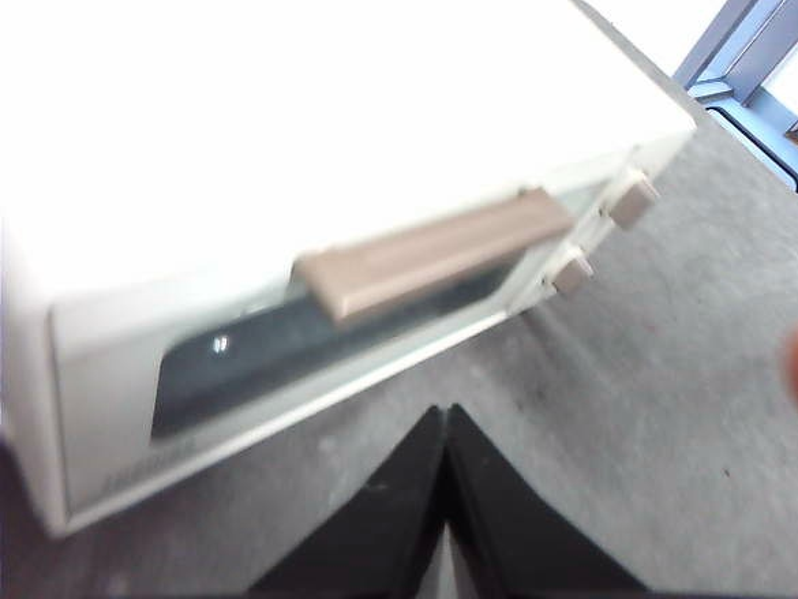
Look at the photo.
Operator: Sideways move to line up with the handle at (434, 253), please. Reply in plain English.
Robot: Maybe 0.2 inches to the left.
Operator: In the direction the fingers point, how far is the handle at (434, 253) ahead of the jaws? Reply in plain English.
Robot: About 4.7 inches, forward only.
